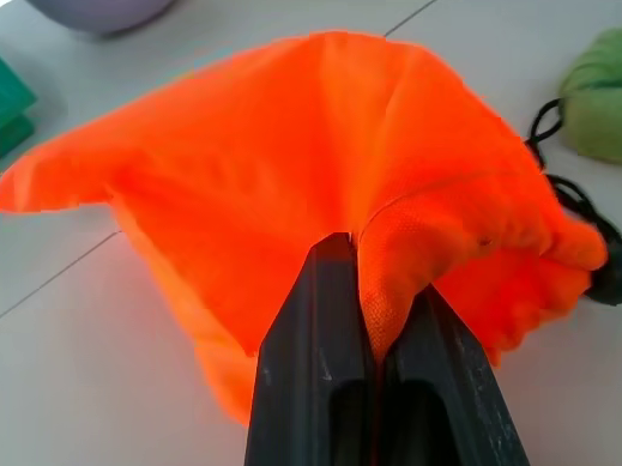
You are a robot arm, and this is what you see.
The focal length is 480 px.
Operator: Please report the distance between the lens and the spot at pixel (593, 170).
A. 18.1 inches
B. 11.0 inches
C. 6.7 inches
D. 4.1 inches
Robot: C
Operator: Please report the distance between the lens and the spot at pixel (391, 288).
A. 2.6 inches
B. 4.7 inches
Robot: A
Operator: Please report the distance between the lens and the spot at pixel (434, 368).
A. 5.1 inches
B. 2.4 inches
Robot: B
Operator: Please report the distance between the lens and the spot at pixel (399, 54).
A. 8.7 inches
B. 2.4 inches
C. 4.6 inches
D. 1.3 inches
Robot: C
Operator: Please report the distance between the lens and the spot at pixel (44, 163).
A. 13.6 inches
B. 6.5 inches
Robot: B
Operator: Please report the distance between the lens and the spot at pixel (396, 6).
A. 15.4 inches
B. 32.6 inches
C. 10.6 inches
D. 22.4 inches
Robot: C
